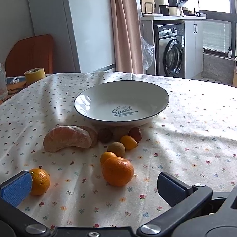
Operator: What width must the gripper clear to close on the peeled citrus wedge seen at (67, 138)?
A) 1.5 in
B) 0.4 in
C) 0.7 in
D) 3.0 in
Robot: A
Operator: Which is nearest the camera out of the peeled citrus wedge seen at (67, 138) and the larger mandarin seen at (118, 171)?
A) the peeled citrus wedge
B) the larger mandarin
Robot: B
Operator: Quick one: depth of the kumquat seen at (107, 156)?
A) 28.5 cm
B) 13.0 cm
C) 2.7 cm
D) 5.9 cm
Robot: A
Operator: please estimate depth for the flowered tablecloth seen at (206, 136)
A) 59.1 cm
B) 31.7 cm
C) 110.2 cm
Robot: B
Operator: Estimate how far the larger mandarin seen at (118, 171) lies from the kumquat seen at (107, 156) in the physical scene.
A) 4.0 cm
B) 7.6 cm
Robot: A
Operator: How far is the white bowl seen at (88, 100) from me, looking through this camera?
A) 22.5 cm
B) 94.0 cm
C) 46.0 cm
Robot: C
